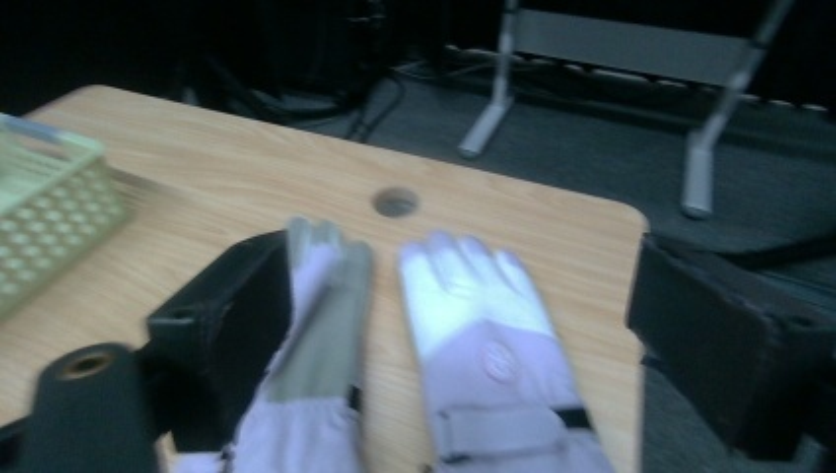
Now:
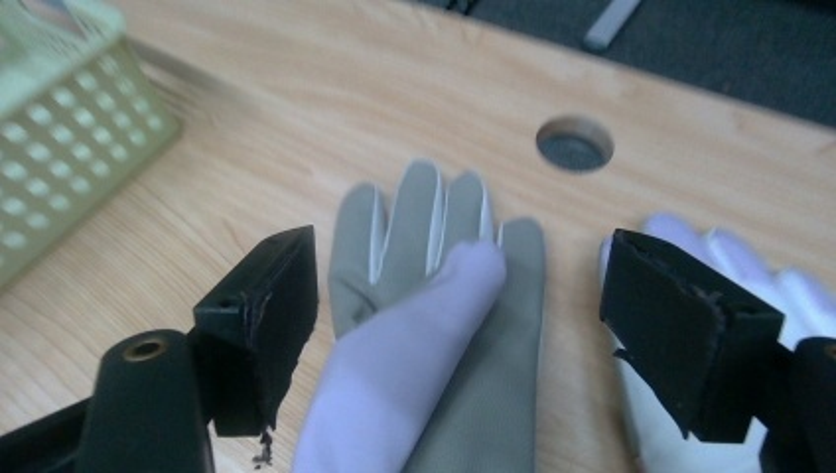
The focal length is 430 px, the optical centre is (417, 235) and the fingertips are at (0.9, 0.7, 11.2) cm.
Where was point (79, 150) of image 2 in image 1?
[62, 227]
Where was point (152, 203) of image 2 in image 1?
[110, 262]
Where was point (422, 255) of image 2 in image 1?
[296, 261]
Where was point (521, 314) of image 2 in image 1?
[353, 286]
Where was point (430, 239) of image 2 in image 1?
[299, 253]
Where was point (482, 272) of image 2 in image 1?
[324, 259]
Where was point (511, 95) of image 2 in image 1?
[358, 178]
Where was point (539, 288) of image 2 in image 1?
[365, 276]
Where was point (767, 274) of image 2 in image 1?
[487, 253]
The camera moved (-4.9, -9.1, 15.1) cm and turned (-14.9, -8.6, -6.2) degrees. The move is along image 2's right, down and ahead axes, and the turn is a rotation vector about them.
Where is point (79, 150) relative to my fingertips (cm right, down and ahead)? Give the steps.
Match in image 1: (62, 227)
Lens distortion: small
With the camera's turn undone = (62, 227) rotated by (14.9, 8.6, 6.2) degrees = (154, 85)
Parallax in x = 154 − 79 = 75 px
Pixels from centre = 154 − 417 = -263 px
Depth = (focal length × move right − pixels from centre × move ahead) / parallax = (430 × (-4.9) − (-263) × 15.1) / 75 = (-2107 − (-3971.3)) / 75 = 1864.3 / 75 = 24.9 cm
Right of the camera ≈ -19.8 cm
Down from the camera ≈ -5.0 cm
From the fingertips = (right, down, depth) − fingertips = (-19.8, -5.0, 24.9) − (0.9, 0.7, 11.2) = (-20.7, -5.7, 13.7) cm
Between the fingers? no
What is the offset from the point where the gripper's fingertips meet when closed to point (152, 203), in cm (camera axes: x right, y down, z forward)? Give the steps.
Match in image 1: (110, 262)
Lens distortion: small
With the camera's turn undone = (110, 262) rotated by (14.9, 8.6, 6.2) degrees = (197, 123)
Parallax in y = 123 − 203 = -80 px
Pixels from centre = 123 − 235 = -112 px
Depth = (focal length × move down − pixels from centre × move ahead) / parallax = (430 × (-9.1) − (-112) × 15.1) / (-80) = (-3913 − (-1691.2)) / (-80) = -2221.8 / (-80) = 27.8 cm
Right of the camera ≈ -17.3 cm
Down from the camera ≈ -2.1 cm
From the fingertips = (right, down, depth) − fingertips = (-17.3, -2.1, 27.8) − (0.9, 0.7, 11.2) = (-18.2, -2.8, 16.6) cm
Between the fingers? no
